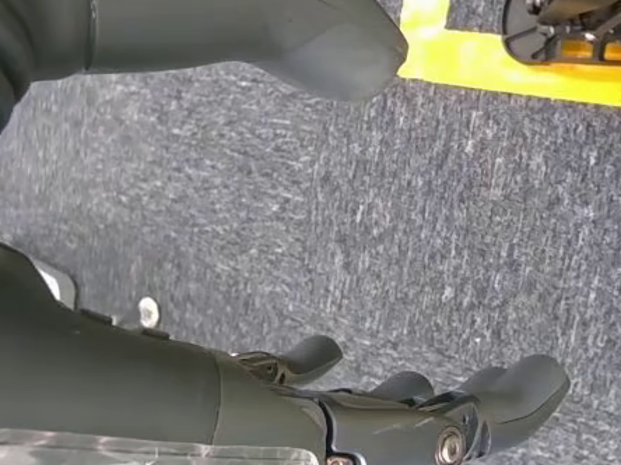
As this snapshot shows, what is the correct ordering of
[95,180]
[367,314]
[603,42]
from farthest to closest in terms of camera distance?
[95,180] → [367,314] → [603,42]

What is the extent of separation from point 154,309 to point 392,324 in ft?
1.365

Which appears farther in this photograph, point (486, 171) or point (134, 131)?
point (134, 131)

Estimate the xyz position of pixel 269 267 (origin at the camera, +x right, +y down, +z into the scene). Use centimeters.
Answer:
(-5.0, 4.6, 80.0)

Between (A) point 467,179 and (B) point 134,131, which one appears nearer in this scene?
(A) point 467,179

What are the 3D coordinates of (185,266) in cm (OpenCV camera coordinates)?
(-17.5, 4.8, 90.1)

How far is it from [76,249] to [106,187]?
13.6 centimetres

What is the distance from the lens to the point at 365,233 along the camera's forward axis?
2.310 feet

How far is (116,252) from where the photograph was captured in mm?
1000

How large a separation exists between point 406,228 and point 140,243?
0.465 meters

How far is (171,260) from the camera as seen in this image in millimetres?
918

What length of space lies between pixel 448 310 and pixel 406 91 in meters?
0.247

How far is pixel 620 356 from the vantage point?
53.2 cm

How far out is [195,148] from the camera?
2.873ft

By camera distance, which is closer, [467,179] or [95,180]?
[467,179]

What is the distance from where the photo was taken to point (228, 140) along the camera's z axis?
0.836 metres

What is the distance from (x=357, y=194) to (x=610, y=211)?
0.943ft

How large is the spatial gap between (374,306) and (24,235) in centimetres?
74.9

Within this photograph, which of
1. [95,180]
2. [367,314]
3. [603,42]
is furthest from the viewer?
[95,180]

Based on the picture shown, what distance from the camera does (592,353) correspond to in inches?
21.61

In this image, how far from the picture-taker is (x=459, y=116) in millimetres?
623

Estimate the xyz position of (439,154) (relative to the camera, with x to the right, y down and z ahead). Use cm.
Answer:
(14.1, -8.5, 63.9)

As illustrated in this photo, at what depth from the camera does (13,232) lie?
1.195 m
